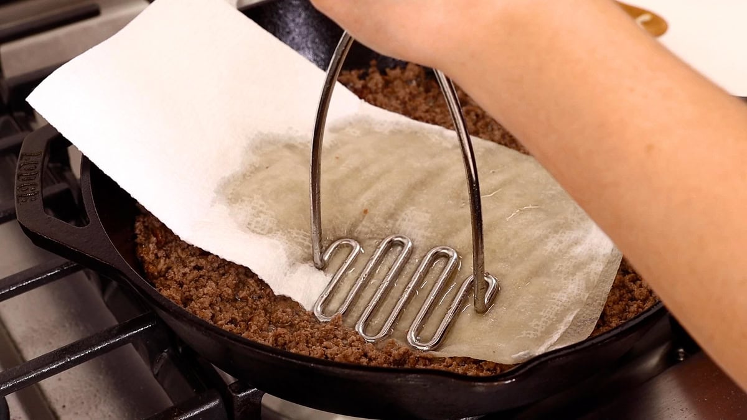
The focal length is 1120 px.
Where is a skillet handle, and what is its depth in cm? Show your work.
Position in the image: (45, 222)
Opposite edges: (21, 145), (88, 265)
Size in the image = √((88 − 21)² + (265 − 145)²) = 137 px
True size ≈ 7.0 cm
Distance from the camera = focal length × true size / size in the image = 1120 × 7.0 / 137 = 57.2 cm
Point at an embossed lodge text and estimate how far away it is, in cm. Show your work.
Position in the image: (28, 177)
Opposite edges: (25, 201), (31, 153)
Size in the image = √((31 − 25)² + (201 − 153)²) = 48 px
True size ≈ 2.6 cm
Distance from the camera = focal length × true size / size in the image = 1120 × 2.6 / 48 = 60.7 cm
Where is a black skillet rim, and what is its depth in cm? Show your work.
Position in the image: (350, 367)
Opposite edges: (116, 268), (663, 313)
Size in the image = √((663 − 116)² + (313 − 268)²) = 549 px
True size ≈ 24.7 cm
Distance from the camera = focal length × true size / size in the image = 1120 × 24.7 / 549 = 50.4 cm
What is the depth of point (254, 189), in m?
0.671
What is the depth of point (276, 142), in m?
0.709
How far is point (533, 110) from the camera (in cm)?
45.2
